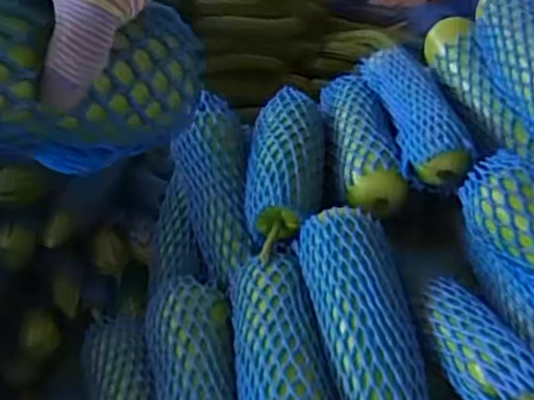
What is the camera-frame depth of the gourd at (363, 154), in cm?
68.7
